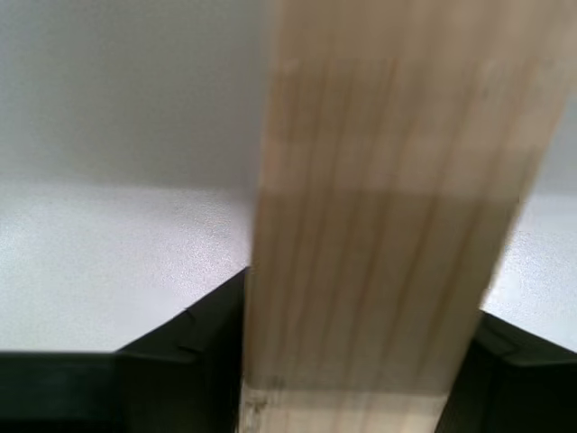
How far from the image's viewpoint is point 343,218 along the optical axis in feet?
0.196

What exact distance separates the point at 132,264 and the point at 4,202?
4.5 centimetres

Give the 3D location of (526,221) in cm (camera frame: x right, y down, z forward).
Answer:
(7.7, 0.1, 11.5)

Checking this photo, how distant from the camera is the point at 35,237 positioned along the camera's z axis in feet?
0.394

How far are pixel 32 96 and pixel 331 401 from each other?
0.117 m

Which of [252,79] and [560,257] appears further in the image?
[560,257]

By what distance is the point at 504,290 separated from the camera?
0.127m

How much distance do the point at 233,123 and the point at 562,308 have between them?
0.136 metres

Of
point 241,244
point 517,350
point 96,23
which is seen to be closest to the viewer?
point 517,350

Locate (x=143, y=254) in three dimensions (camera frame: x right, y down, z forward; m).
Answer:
(-0.053, 0.013, 0.122)

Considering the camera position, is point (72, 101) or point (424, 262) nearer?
point (424, 262)

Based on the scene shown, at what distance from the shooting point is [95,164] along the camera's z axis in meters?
0.109

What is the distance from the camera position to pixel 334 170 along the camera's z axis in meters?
0.057

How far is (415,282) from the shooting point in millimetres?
62

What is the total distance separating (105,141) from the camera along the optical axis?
0.106 metres

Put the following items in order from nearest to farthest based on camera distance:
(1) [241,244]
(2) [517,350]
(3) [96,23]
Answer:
(2) [517,350] → (3) [96,23] → (1) [241,244]

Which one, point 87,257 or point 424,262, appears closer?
point 424,262

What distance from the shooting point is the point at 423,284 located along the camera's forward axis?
6.2 centimetres

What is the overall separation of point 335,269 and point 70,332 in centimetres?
12.6

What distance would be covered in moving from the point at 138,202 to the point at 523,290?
139 millimetres

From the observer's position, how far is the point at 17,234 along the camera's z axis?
120 millimetres

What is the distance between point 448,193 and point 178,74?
8.1cm

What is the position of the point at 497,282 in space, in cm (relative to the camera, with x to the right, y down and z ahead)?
(7.3, 2.3, 12.5)
